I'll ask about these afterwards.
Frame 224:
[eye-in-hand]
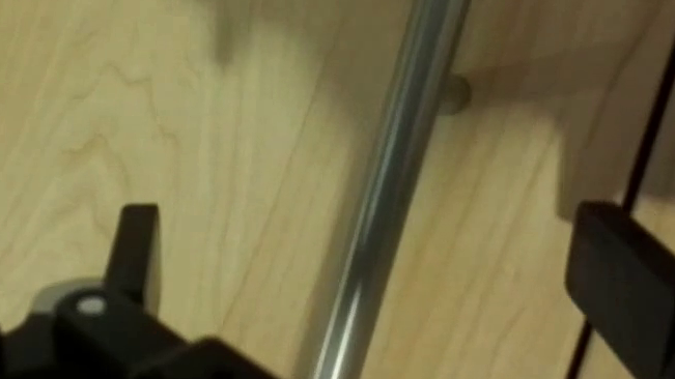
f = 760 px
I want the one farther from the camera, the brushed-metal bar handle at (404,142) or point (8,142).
point (8,142)

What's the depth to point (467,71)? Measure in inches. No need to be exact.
8

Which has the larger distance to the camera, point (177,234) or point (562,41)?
point (177,234)

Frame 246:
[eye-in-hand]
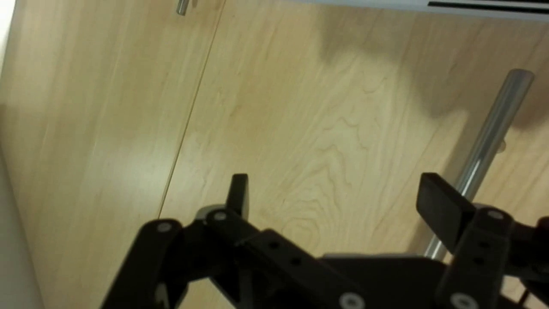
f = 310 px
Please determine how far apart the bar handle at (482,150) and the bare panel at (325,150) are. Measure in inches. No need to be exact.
5

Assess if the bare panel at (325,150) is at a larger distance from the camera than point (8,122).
No

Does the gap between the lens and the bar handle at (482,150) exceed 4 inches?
Yes

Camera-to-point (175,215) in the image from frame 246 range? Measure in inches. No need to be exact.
17

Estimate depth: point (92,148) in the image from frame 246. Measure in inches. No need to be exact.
27

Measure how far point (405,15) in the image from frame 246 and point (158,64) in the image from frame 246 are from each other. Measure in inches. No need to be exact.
16

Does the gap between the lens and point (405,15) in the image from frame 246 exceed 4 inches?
Yes

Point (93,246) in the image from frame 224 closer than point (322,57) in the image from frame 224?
No

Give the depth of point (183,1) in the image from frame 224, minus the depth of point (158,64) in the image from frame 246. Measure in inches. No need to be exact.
-11

